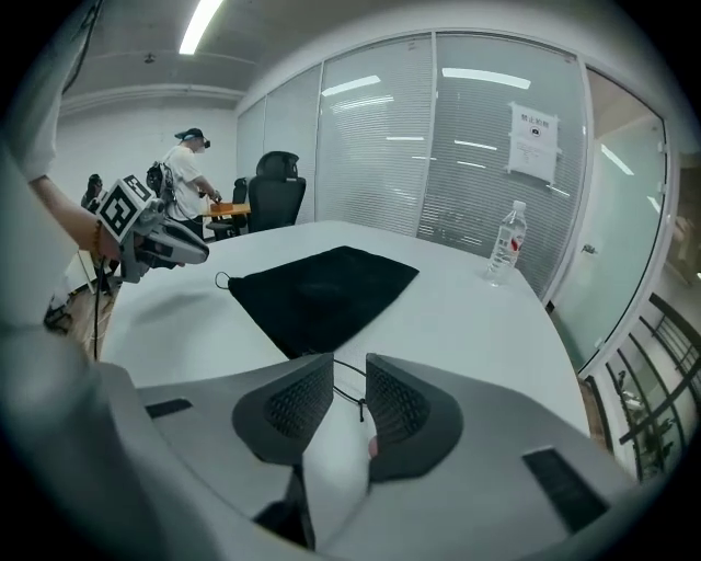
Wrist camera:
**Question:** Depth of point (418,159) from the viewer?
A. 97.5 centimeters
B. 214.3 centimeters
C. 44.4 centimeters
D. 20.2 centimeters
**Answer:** A

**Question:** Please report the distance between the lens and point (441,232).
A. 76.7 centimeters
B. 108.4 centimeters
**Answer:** B

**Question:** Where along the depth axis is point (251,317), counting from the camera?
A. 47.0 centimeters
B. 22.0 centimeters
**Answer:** B

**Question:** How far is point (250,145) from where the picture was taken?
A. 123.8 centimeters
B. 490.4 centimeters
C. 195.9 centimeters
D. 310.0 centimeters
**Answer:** C

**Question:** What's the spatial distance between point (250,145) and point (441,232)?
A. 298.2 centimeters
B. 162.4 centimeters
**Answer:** A

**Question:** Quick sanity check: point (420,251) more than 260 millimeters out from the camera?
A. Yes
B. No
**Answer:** A

